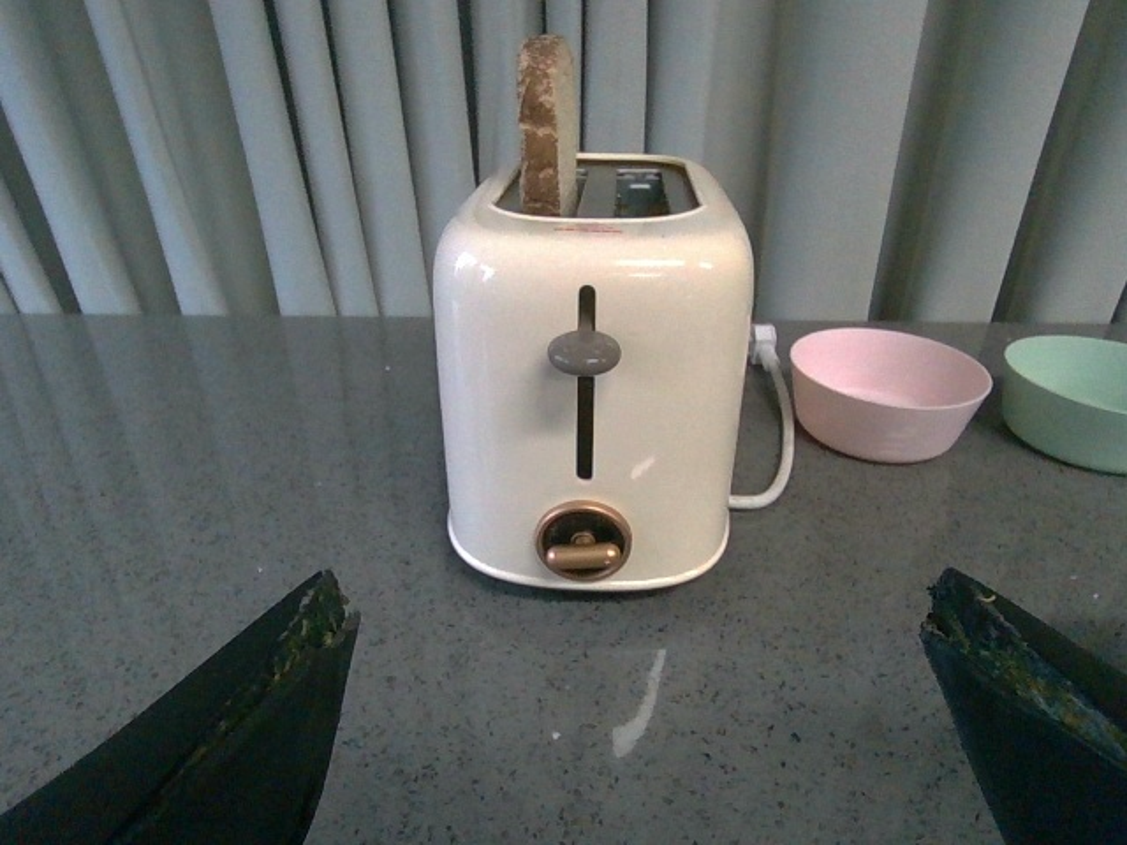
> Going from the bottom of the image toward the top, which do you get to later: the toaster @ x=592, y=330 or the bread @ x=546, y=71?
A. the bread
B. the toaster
A
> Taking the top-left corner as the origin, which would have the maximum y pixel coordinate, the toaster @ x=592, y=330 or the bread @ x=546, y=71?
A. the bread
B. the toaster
B
